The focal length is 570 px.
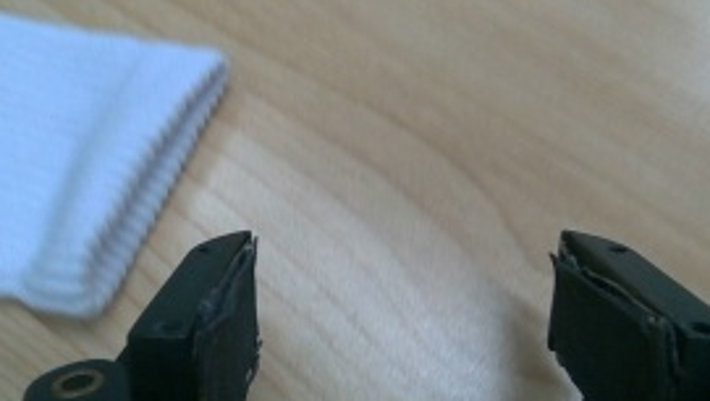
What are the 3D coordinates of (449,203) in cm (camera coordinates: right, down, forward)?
(2.2, 0.1, 13.1)

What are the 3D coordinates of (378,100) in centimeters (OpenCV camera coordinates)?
(0.6, -2.5, 14.5)

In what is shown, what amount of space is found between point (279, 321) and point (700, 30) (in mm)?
133

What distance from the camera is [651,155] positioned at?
135 millimetres

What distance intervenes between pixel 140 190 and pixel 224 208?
19 millimetres

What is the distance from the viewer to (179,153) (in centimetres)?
13.5

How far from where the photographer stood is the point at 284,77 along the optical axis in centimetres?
15.0

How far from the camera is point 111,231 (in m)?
0.119

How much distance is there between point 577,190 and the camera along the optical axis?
0.132 meters

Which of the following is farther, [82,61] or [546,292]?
[82,61]

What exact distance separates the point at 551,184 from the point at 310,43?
0.073 metres

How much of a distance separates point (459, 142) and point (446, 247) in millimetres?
28

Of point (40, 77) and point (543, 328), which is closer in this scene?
point (543, 328)

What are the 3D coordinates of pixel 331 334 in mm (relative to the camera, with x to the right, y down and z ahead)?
(-5, 28, 118)

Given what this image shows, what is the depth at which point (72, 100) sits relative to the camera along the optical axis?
0.460ft

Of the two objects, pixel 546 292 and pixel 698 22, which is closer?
pixel 546 292

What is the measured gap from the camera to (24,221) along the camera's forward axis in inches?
4.98

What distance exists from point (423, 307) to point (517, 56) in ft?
0.240

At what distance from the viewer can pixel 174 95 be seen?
0.133 metres

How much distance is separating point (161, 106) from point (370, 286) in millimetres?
63

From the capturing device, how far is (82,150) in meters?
0.131
